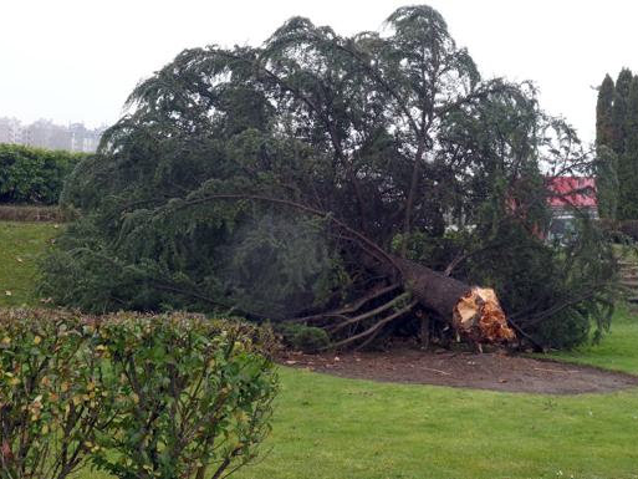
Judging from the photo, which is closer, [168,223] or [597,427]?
[597,427]

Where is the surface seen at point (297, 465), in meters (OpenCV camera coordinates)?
(-0.15, 1.58, 6.30)

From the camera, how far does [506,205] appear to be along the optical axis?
500 inches

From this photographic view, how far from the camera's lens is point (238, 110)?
13.1 metres

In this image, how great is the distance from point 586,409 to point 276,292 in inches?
179

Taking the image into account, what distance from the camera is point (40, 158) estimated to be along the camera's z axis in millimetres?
20267

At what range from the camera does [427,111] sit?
13.1 metres

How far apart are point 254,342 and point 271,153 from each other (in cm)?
730

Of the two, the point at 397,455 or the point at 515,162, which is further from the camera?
the point at 515,162

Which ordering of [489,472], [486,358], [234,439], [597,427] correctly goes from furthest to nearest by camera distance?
[486,358], [597,427], [489,472], [234,439]

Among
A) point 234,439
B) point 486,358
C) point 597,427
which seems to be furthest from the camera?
point 486,358

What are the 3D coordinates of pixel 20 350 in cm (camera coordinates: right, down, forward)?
(-127, 47, 390)

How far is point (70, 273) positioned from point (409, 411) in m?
5.74

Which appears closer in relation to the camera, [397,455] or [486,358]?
[397,455]

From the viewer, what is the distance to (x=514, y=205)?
42.4 feet

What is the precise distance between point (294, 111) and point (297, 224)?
2.32 m

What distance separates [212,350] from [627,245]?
35.1 feet

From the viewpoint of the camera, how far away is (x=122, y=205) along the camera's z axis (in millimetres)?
12798

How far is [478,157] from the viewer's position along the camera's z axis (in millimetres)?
13285

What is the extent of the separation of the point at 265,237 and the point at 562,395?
13.6 ft

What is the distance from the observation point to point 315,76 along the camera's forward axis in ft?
41.6

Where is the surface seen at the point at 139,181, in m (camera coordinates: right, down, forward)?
(-2.58, -0.84, 13.07)

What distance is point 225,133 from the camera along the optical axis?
1317cm
